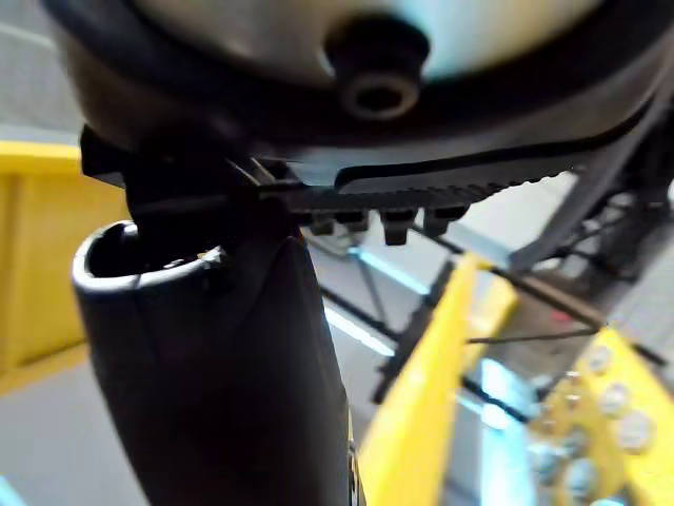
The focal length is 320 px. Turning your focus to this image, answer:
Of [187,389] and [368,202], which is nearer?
[187,389]

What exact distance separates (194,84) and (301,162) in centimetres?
2.0

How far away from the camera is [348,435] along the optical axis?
8.8 centimetres

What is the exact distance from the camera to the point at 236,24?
4.1cm

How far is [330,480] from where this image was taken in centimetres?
7.6

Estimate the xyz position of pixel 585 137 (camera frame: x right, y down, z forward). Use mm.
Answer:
(41, -21, 54)

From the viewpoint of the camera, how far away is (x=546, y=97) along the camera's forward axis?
1.85 inches

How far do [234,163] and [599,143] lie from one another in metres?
0.06

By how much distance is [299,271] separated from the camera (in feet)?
0.21

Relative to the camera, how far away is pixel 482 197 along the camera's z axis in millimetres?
75

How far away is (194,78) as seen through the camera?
4.7 cm

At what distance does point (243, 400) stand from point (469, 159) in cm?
6.0

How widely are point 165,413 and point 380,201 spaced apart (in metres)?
0.06

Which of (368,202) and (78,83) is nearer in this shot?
(78,83)

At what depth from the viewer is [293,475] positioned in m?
0.07

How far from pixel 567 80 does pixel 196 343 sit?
69mm

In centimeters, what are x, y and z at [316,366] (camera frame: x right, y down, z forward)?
(-0.6, 2.3, 6.7)

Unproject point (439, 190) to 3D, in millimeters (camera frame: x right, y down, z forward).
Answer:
(21, -15, 70)

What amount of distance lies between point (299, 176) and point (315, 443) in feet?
0.19

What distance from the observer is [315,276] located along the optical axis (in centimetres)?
7.2
